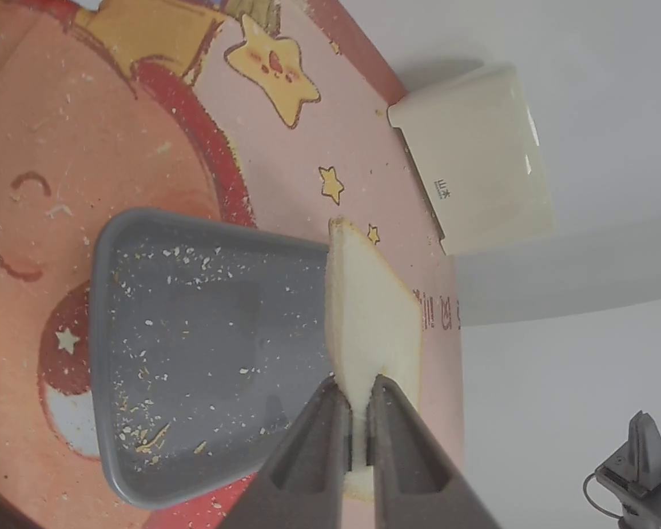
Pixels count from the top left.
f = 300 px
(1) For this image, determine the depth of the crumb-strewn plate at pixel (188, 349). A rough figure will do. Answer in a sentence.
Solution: The distance between the lens and the crumb-strewn plate at pixel (188, 349) is 0.12 m.
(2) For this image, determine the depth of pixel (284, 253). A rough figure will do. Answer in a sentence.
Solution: The distance between the lens and pixel (284, 253) is 0.16 m.
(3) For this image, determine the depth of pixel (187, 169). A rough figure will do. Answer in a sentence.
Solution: The distance between the lens and pixel (187, 169) is 0.13 m.
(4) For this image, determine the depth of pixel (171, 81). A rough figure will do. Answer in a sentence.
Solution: The distance between the lens and pixel (171, 81) is 0.12 m.
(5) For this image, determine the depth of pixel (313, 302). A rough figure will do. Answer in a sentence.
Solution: The distance between the lens and pixel (313, 302) is 0.18 m.
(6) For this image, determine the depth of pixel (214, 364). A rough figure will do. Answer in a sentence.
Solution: The distance between the lens and pixel (214, 364) is 0.12 m.
